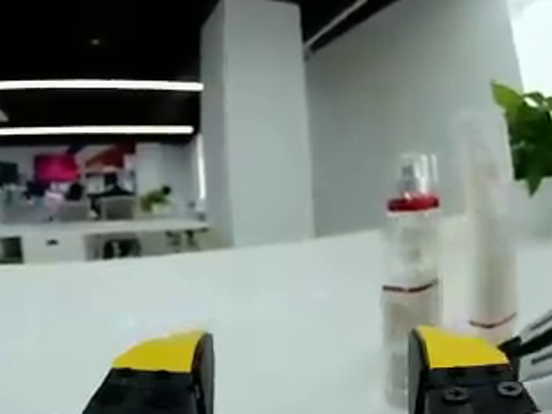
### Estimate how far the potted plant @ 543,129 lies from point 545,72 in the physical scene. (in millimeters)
Roughly 1548 millimeters.

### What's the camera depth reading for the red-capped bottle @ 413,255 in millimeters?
Roughly 282 millimeters.

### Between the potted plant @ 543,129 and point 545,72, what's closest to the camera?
The potted plant @ 543,129.

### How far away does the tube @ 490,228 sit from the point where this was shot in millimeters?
Roughly 240 millimeters.

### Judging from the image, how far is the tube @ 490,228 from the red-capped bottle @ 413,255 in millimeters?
Roughly 65 millimeters.

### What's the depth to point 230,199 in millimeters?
Roughly 2851 millimeters.

